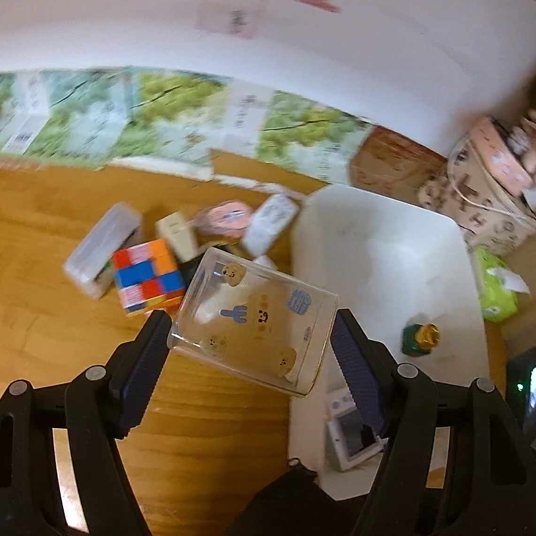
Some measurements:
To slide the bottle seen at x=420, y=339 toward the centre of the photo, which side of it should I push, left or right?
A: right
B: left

A

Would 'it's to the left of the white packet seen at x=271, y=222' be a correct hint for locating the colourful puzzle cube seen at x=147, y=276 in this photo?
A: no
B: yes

B

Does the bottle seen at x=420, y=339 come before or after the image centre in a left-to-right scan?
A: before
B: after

B

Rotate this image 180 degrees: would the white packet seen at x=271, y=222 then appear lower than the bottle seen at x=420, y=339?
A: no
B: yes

B

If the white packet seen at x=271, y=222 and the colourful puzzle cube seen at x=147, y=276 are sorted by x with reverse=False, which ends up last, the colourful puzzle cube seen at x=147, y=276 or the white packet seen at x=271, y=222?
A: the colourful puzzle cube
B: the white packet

B

